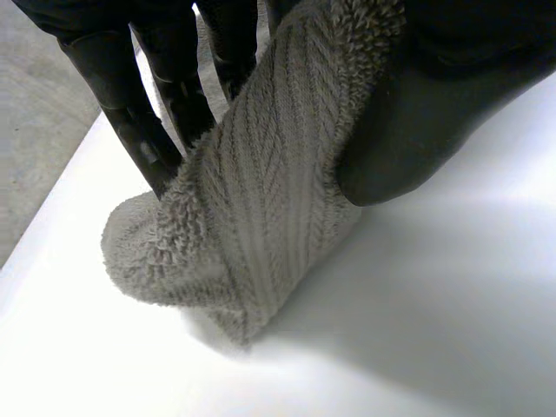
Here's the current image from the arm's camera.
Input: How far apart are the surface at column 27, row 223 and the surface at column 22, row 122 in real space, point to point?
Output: 16.5 centimeters.
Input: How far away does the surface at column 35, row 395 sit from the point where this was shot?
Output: 30.7 centimeters.
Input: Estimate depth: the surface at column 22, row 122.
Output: 55.0 centimeters.
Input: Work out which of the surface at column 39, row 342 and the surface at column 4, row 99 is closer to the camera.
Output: The surface at column 39, row 342.
